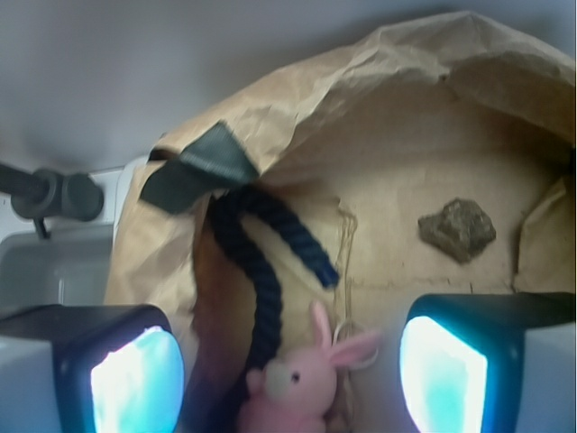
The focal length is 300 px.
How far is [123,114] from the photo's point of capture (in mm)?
187

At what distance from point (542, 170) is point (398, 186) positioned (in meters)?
0.089

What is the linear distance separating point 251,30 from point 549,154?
0.189m

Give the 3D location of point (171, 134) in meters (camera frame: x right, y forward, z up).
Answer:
(-0.038, 0.108, 0.032)

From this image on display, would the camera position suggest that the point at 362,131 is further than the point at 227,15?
Yes

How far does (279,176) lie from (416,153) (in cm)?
8.9

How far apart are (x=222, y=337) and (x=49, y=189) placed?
0.173m

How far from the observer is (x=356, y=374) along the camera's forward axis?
0.177 metres

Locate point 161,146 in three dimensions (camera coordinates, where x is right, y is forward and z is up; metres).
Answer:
(-0.040, 0.106, 0.027)

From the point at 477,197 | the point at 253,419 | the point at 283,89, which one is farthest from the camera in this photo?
the point at 477,197

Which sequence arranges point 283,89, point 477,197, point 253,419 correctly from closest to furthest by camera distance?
1. point 283,89
2. point 253,419
3. point 477,197

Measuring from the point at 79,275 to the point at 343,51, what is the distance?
1.113ft

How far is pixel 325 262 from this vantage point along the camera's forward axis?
182mm

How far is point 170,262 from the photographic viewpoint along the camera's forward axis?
10.2 centimetres

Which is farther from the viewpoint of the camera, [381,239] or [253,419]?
[381,239]

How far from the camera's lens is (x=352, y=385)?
0.177 m

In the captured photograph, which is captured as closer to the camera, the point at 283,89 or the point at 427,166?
the point at 283,89

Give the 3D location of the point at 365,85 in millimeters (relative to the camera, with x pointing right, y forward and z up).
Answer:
(34, 110, 51)

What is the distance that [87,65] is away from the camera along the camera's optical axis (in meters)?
0.150

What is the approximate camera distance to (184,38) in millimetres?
138

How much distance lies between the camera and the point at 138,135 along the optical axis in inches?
8.22

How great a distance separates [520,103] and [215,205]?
178 millimetres

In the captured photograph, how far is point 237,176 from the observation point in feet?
0.343
